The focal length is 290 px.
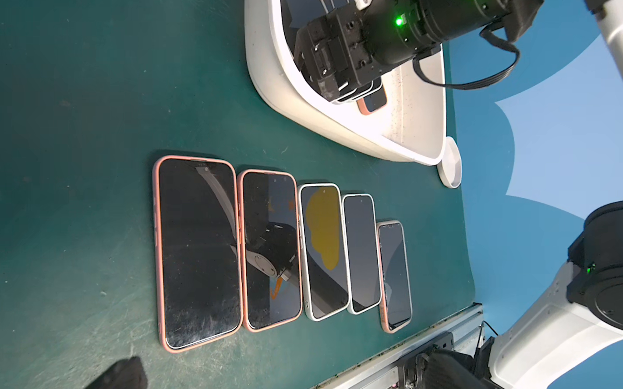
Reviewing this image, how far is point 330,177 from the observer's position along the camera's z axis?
0.386 m

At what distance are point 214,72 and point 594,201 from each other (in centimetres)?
75.4

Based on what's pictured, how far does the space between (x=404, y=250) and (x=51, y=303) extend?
44.8cm

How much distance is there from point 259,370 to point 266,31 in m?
0.295

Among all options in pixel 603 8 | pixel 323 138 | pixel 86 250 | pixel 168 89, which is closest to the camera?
pixel 603 8

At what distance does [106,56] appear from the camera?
211 millimetres

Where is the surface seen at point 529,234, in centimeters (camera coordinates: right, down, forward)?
(47.5, 8.3, 69.2)

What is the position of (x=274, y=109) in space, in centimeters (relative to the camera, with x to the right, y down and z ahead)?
(-4.1, -8.5, 31.3)

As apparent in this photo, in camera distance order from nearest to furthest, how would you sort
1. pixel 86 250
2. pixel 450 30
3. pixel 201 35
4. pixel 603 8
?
pixel 603 8
pixel 86 250
pixel 450 30
pixel 201 35

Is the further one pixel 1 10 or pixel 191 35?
pixel 191 35

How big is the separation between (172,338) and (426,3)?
0.298 metres

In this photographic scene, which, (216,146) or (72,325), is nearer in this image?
(72,325)

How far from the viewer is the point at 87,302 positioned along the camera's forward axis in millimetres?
190

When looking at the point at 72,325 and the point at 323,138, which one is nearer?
the point at 72,325

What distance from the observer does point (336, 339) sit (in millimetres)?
367

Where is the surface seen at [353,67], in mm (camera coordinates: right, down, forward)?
(36, -104, 263)

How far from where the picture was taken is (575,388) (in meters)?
0.645

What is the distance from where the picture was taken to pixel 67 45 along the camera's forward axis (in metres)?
0.193

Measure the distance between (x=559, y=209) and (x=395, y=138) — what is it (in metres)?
0.425

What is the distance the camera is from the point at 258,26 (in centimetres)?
26.1

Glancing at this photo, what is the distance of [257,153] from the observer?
0.306m

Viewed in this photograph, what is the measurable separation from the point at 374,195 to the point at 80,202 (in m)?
0.365

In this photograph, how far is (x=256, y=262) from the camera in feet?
0.936
